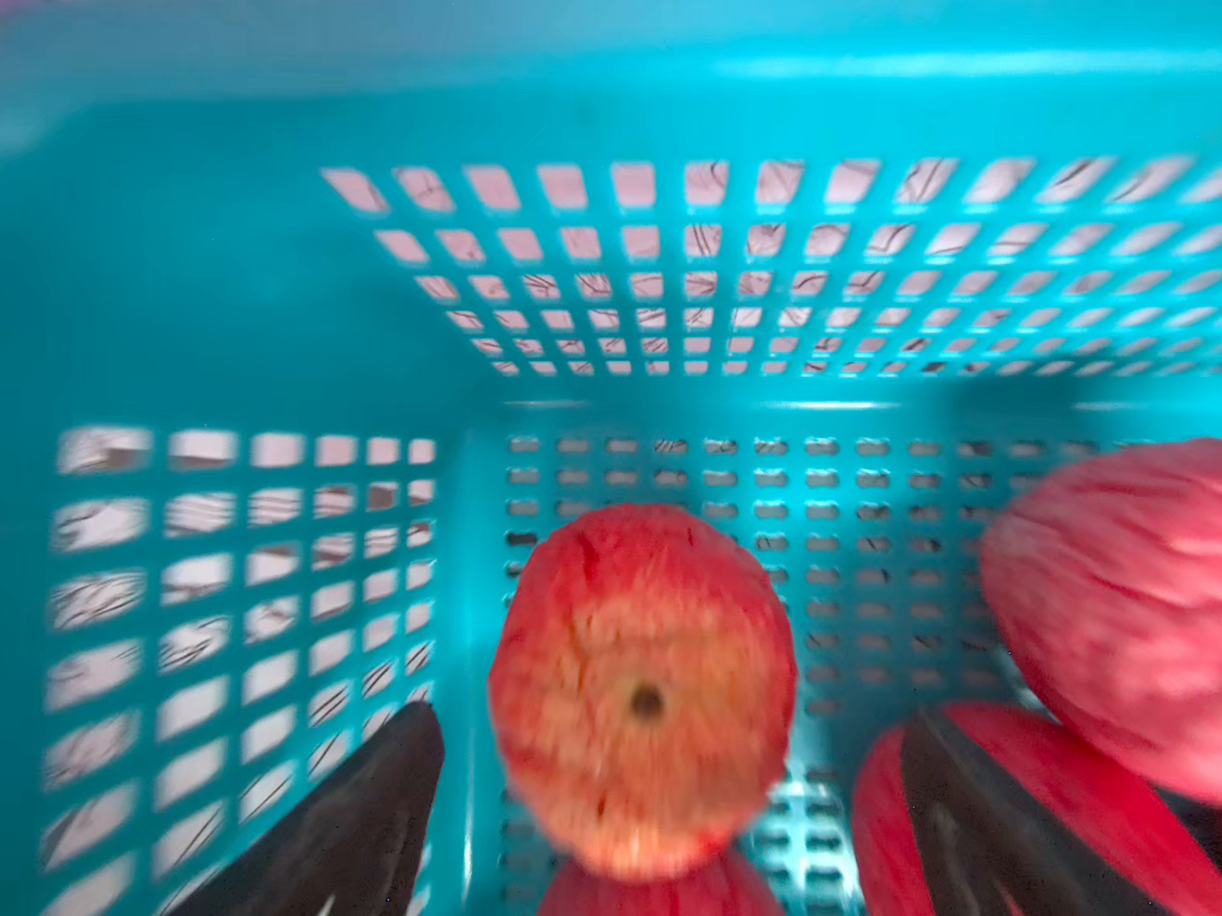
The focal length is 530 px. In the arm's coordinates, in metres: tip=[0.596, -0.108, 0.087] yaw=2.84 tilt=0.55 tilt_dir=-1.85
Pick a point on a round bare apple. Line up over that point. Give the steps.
Round bare apple: pixel (643, 675)
Going straight down, the gripper lands at: (674, 731)
Offset right in the picture ≈ -0.005 m
Offset up in the picture ≈ 0.010 m
Picture right, in the arm's axes = (cos(yaw), sin(yaw)) = (cos(2.84), sin(2.84)) = (-0.955, 0.297)
Picture up, in the arm's axes = (-sin(yaw), cos(yaw)) = (-0.297, -0.955)
Move = offset right × picture right + offset up × picture up = -0.005 × (-0.955, 0.297) + 0.010 × (-0.297, -0.955) = (0.002, -0.011) m
Goal = tip + move = (0.596, -0.108) + (0.002, -0.011) = (0.598, -0.119) m
Length of the move = √(0.002² + (-0.011)²) = 0.011 m
Already lined up (within 0.02 m)? 0.011 < 0.02, so yes
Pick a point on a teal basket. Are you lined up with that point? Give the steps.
Teal basket: pixel (408, 267)
Going straight down, the gripper lands at: (674, 731)
Offset right in the picture ≈ -0.051 m
Offset up in the picture ≈ 0.082 m
Picture right, in the arm's axes = (cos(yaw), sin(yaw)) = (cos(2.84), sin(2.84)) = (-0.955, 0.297)
Picture up, in the arm's axes = (-sin(yaw), cos(yaw)) = (-0.297, -0.955)
Move = offset right × picture right + offset up × picture up = -0.051 × (-0.955, 0.297) + 0.082 × (-0.297, -0.955) = (0.024, -0.093) m
Goal = tip + move = (0.596, -0.108) + (0.024, -0.093) = (0.620, -0.201) m
Length of the move = √(0.024² + (-0.093)²) = 0.096 m
Lined up (within 0.02 m)? 0.096 ≥ 0.02, so no
